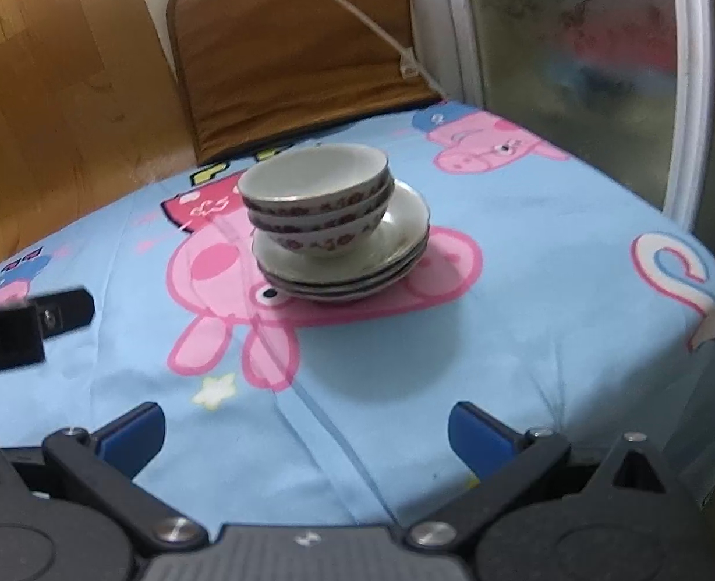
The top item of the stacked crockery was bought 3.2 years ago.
For this image, is the camera closer to the spot at pixel [182, 209] or not, when compared with the spot at pixel [324, 194]? Answer yes or no.
no
Roughly how much farther back than the spot at pixel [243, 481] is the spot at pixel [60, 268]?
211 mm
How much further away from here is the spot at pixel [206, 114] than the bowls at pixel [317, 197]?
358 mm
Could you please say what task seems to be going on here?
Stacking or unstacking dishes
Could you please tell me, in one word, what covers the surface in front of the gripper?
Tablecloth
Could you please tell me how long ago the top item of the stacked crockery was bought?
3.2 years ago
distance from camera to the spot at pixel [397, 150]?
447 mm
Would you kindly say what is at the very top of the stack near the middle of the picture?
A white bowl
